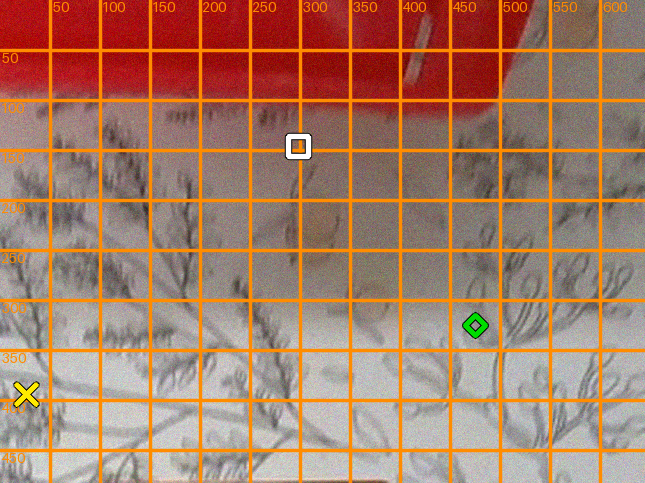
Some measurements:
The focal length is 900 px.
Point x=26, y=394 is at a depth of 17.2 centimetres.
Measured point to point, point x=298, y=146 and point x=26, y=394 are 7.4 centimetres apart.
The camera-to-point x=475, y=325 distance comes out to 18.6 centimetres.
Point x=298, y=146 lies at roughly 18.3 centimetres from the camera.
